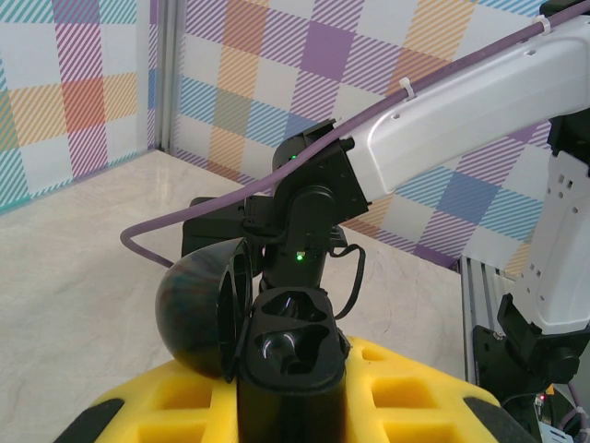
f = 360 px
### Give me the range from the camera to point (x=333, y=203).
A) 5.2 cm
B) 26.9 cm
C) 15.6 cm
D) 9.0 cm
B

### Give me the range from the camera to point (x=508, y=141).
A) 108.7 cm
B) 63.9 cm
B

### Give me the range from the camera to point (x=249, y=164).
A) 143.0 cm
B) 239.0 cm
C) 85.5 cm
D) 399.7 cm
C

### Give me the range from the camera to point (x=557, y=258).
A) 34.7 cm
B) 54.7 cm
A

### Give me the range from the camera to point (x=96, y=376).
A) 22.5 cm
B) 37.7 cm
B

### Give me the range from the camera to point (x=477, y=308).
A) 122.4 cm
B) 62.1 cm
B

